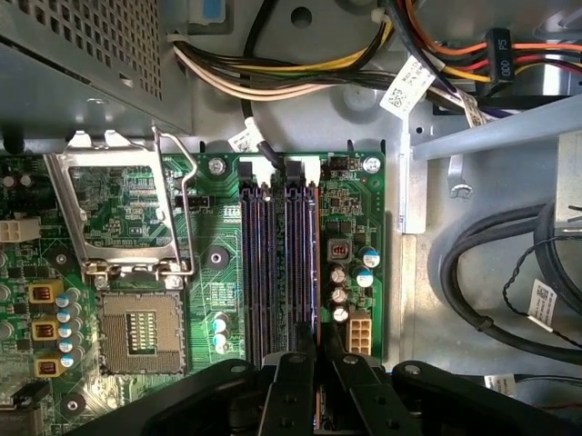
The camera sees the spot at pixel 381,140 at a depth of 17.5cm.
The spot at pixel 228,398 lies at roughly 9.6cm from the camera.
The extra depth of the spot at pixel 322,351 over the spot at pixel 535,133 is 5.6cm.
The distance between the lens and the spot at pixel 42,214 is 16.8cm.
